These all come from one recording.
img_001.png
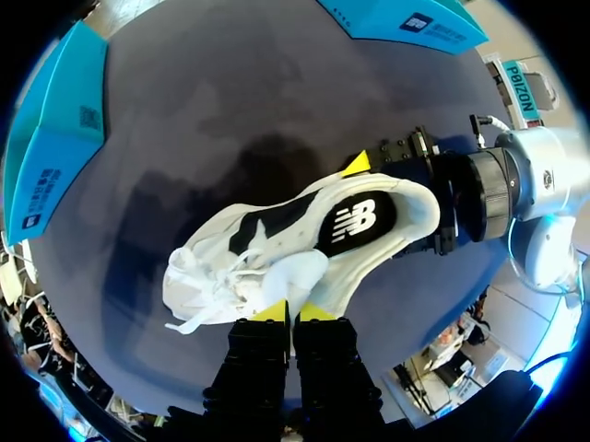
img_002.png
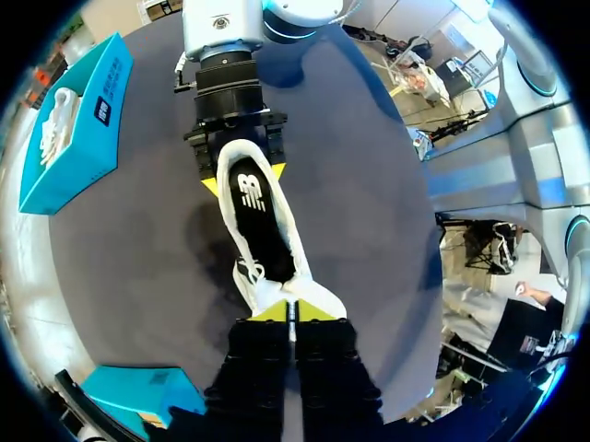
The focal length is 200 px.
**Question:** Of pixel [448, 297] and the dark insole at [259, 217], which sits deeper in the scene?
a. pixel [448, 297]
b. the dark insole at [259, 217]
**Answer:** a

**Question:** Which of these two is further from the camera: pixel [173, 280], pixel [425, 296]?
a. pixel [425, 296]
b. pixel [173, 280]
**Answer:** a

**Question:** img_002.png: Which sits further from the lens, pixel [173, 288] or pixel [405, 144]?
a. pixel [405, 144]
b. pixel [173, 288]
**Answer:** a

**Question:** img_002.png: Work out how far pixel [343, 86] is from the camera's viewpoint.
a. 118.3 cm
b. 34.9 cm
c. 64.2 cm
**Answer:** b

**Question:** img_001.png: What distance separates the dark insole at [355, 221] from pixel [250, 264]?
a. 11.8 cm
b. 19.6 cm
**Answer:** a

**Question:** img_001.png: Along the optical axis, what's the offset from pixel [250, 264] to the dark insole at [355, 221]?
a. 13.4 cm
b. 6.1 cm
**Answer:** b

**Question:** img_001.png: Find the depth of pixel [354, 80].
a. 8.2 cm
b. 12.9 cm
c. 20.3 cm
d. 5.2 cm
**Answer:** c

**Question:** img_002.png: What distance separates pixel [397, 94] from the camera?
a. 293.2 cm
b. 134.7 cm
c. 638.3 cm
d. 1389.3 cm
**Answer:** b

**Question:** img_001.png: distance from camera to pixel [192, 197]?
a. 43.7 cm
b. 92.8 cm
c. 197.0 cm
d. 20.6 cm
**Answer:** d

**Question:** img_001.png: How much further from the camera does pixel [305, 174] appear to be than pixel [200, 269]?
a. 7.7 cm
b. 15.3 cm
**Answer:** a

